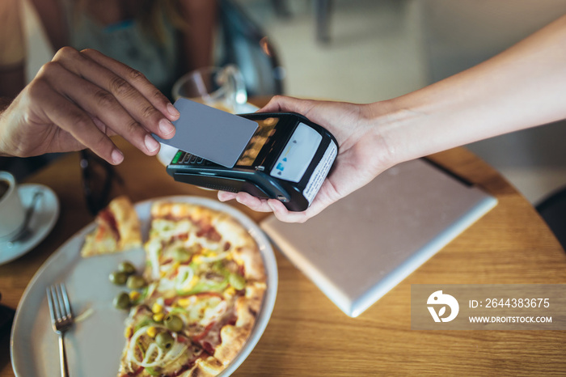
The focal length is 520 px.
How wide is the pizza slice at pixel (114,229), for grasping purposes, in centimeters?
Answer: 8.8
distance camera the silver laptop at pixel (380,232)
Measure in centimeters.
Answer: 61.8
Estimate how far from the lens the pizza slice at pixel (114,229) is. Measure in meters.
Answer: 0.670
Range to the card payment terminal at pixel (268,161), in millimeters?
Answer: 519
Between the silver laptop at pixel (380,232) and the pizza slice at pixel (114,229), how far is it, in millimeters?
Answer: 339
